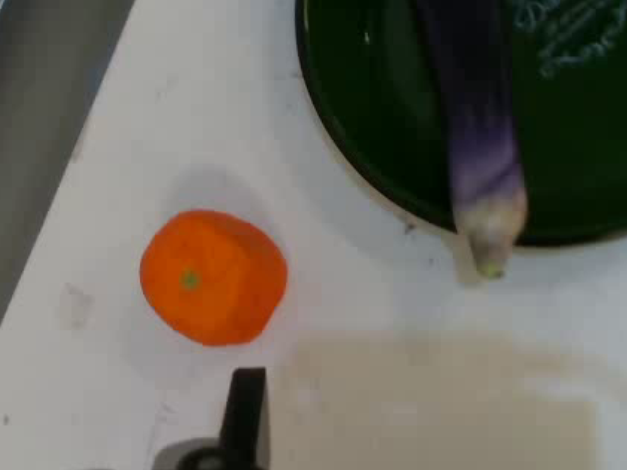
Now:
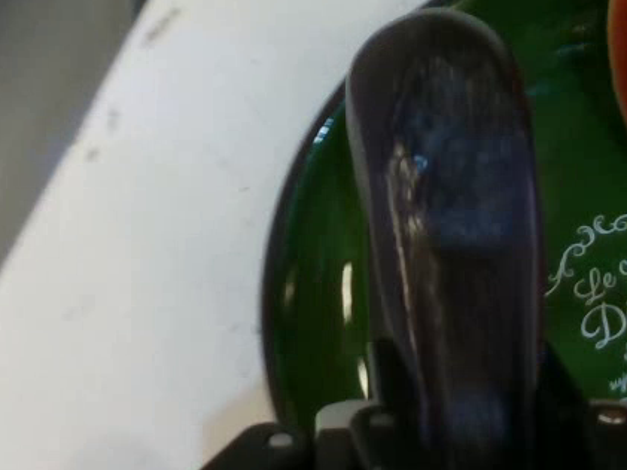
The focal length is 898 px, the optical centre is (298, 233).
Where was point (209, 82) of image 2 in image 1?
out of view
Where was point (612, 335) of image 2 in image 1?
[537, 20]
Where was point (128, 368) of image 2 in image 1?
[208, 119]
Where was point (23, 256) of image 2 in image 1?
[120, 59]
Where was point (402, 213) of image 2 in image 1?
out of view
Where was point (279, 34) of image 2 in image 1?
out of view
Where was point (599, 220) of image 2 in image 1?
out of view
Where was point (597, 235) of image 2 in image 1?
out of view
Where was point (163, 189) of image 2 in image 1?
out of view
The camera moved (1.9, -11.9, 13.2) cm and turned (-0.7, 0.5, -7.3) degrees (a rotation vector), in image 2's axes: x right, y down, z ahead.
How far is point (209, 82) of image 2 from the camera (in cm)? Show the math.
Same point in image 1: out of view, so can't triangulate
Depth by eye ≈ 33.6 cm
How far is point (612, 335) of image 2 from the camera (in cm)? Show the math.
Same point in image 1: (537, 20)
Lens distortion: small
With the camera's turn undone = (537, 20) rotated by (0.7, -0.5, 7.3) degrees = (555, 41)
Disparity in y = 41 - 335 = -294 px
Pixels from centre = 41 - 233 = -192 px
Depth = (focal length · move down - pixels from centre · move ahead) / disparity = (898 · (-11.9) - (-192) · 13.2) / (-294) = (-10686.2 - (-2534.4)) / (-294) = -8151.8 / (-294) = 27.7 cm
